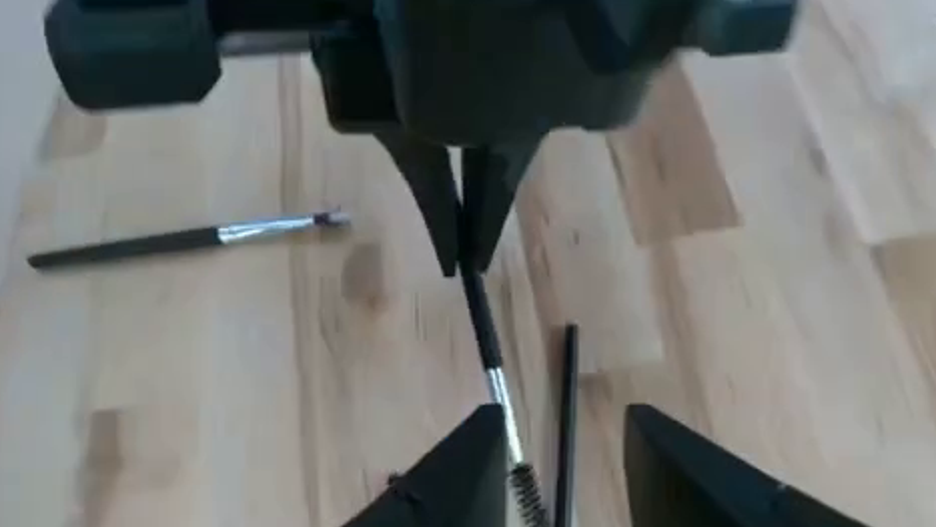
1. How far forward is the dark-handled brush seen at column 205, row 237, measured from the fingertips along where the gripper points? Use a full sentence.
In the gripper's forward direction, the gap from the tips to the dark-handled brush seen at column 205, row 237 measures 17.1 centimetres.
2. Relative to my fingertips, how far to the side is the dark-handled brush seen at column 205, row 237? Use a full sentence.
Relative to the jaws, the side-to-side position of the dark-handled brush seen at column 205, row 237 is 14.0 centimetres to the left.
